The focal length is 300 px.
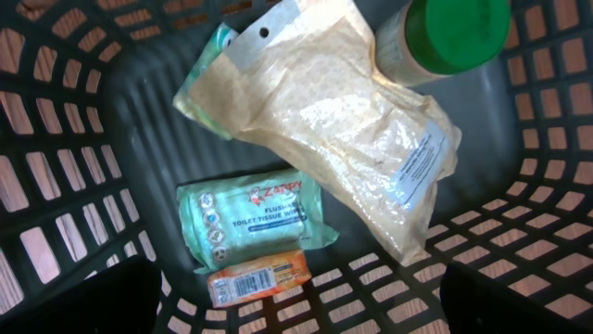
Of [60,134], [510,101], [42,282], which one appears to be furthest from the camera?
[510,101]

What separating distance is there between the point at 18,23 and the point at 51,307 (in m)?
0.156

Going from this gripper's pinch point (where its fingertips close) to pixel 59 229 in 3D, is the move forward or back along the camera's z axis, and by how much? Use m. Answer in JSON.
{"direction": "forward", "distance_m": 0.060}

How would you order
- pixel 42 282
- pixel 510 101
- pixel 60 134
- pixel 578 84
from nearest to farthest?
pixel 42 282 → pixel 60 134 → pixel 578 84 → pixel 510 101

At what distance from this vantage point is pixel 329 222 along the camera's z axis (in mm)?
284

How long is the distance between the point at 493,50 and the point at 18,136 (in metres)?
0.291

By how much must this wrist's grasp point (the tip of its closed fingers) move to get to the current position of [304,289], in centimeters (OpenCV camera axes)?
(0.7, 7.2, 16.4)

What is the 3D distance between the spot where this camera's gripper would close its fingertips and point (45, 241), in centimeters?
13.2

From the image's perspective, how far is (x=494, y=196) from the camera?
303 millimetres

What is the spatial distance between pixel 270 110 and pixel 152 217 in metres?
0.133

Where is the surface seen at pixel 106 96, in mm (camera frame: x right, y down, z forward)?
(-150, -55, 233)

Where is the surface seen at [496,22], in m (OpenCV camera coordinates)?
(0.138, -0.101, 0.207)

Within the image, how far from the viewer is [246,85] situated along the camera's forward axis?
229 millimetres

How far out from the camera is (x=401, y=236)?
254 millimetres

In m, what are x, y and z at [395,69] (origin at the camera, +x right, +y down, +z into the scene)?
(0.081, -0.082, 0.250)

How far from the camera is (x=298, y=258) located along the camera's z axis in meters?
0.232

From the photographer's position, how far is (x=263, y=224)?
25.3 centimetres

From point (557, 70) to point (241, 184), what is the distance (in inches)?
11.23

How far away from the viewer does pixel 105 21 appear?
186mm

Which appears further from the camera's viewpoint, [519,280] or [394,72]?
[394,72]

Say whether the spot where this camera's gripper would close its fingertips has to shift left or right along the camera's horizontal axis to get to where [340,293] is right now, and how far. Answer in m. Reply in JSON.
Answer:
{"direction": "right", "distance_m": 0.035}

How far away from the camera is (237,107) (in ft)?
0.744

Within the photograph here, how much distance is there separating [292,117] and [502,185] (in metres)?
0.234

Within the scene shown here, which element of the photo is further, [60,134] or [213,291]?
[213,291]

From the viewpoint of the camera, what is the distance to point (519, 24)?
0.269 metres

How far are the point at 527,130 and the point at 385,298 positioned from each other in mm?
221
